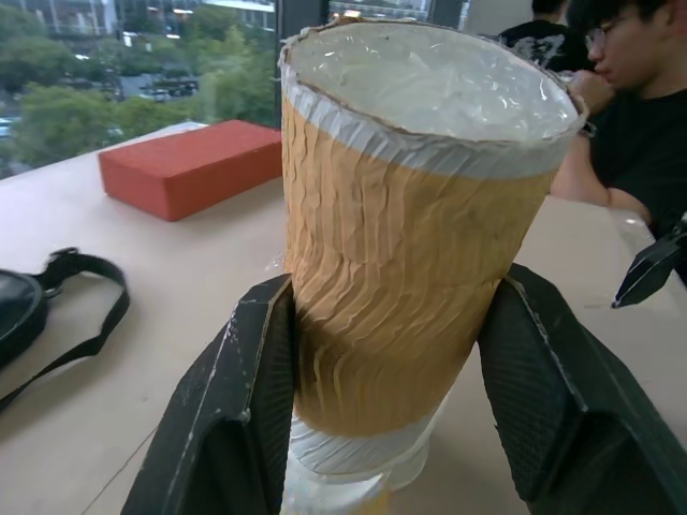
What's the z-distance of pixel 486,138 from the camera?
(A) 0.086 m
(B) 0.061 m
B
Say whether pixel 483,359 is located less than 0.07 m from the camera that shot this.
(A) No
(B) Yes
A
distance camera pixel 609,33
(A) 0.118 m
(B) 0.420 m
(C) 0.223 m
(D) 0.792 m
D
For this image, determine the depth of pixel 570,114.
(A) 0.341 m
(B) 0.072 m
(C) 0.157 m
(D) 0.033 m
B
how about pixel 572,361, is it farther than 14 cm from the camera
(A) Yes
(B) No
B
